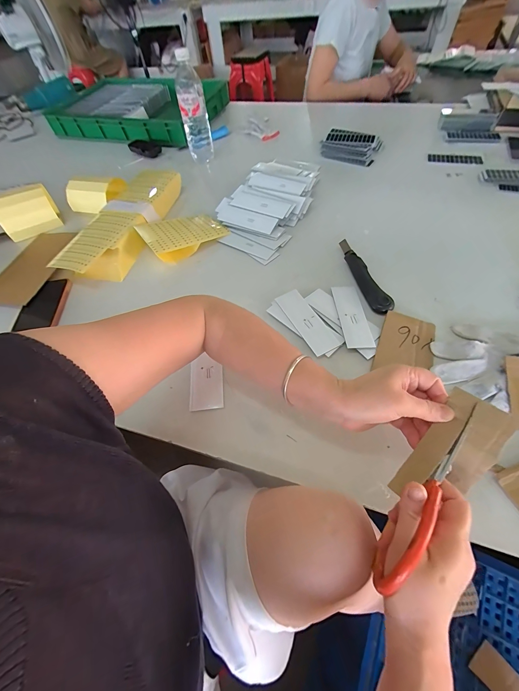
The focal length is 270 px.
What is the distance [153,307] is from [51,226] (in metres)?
0.56

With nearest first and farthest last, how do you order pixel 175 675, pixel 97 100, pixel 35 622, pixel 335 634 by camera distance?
pixel 35 622, pixel 175 675, pixel 335 634, pixel 97 100

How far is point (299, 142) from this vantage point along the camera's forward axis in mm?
1004

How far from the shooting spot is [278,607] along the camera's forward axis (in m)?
0.27

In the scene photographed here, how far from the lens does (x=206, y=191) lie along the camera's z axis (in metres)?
0.89

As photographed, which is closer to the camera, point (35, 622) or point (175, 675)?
point (35, 622)

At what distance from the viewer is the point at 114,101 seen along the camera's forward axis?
969mm

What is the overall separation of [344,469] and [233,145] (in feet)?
3.12

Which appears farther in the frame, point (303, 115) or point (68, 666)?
point (303, 115)

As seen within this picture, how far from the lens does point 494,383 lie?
370mm

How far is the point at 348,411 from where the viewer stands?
0.27 meters

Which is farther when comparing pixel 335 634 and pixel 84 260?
pixel 335 634

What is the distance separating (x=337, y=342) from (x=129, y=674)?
39.7cm

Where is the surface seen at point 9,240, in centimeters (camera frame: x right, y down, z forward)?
(-59.2, -24.8, 64.7)

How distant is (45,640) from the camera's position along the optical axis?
0.503 feet

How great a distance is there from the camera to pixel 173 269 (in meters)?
0.57

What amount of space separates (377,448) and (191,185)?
878mm

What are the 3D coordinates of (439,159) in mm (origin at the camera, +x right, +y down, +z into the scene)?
(462, -479, 701)

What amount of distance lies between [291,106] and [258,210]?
2.139ft

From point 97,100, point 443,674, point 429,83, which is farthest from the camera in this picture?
point 429,83

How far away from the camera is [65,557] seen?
0.18 metres

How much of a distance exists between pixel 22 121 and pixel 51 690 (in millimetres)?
1661

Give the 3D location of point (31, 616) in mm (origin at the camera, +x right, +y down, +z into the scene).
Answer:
(-126, 150, 151)
